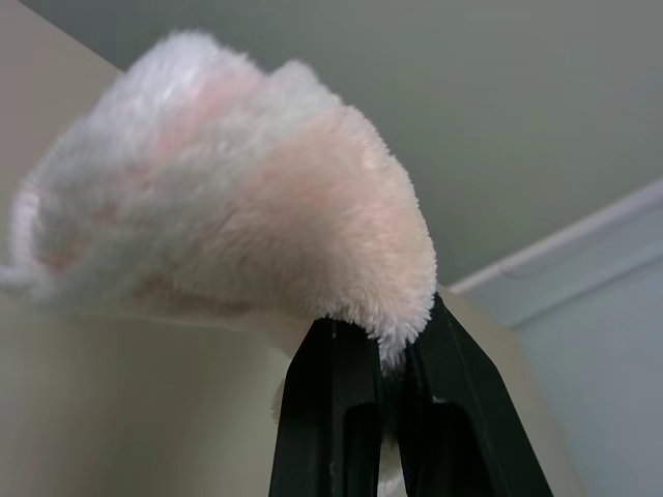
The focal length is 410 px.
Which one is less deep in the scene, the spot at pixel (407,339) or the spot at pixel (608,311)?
spot at pixel (407,339)
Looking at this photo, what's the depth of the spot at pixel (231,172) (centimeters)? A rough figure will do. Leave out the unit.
6
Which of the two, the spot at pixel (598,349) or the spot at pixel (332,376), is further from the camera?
spot at pixel (598,349)
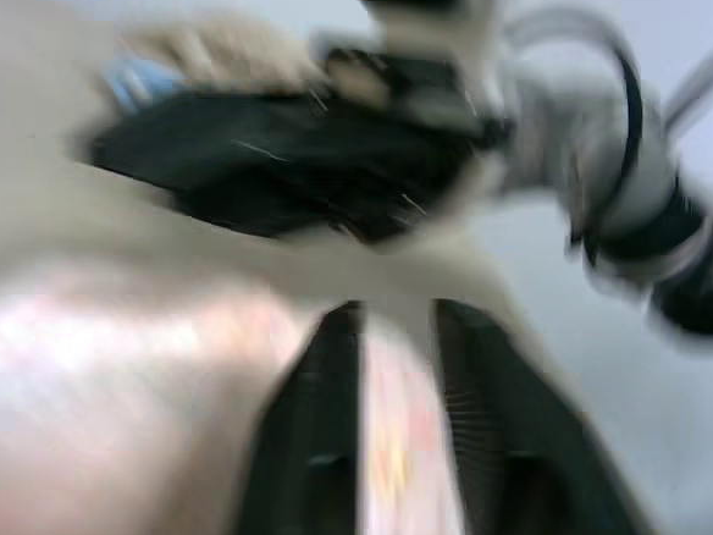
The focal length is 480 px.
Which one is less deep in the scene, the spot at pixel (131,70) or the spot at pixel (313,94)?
spot at pixel (313,94)
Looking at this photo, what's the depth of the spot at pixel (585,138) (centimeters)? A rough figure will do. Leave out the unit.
23
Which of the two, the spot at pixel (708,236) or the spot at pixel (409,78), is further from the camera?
spot at pixel (708,236)
